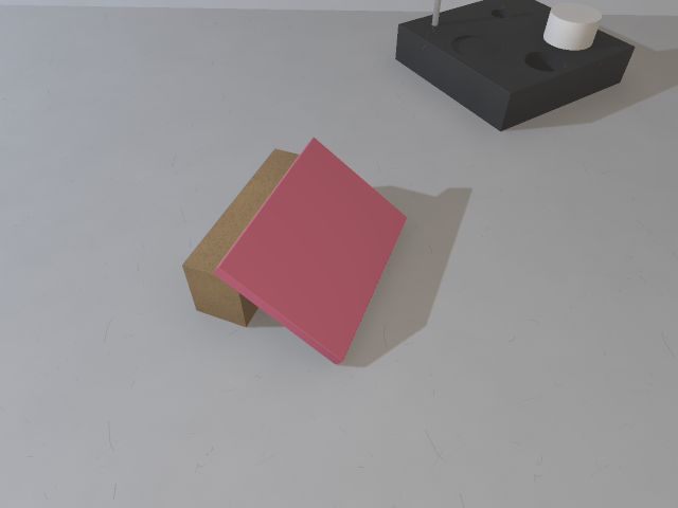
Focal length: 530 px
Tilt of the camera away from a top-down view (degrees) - 43°
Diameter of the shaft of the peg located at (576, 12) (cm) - 4.6 centimetres
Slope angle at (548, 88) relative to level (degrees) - 90°
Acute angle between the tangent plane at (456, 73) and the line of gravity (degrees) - 0°
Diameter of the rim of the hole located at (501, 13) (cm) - 2.2 centimetres
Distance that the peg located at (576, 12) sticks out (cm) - 2.6 centimetres
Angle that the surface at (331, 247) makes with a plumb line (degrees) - 55°
